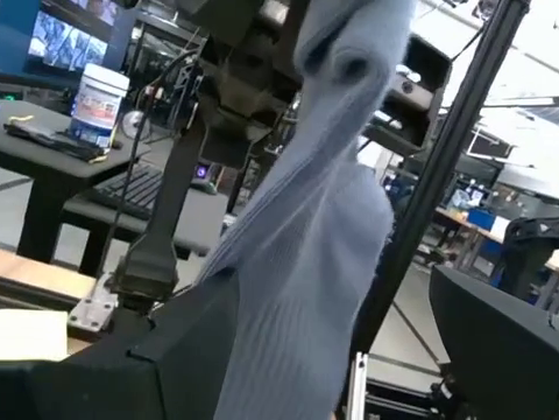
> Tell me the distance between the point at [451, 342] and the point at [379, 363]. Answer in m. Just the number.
2.886
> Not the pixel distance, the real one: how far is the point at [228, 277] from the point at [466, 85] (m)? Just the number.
0.557
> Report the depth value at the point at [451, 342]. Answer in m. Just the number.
0.092
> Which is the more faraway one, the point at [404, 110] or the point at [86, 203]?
point at [86, 203]
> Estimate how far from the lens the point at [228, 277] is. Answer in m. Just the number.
0.099
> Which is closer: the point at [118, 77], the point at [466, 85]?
point at [466, 85]
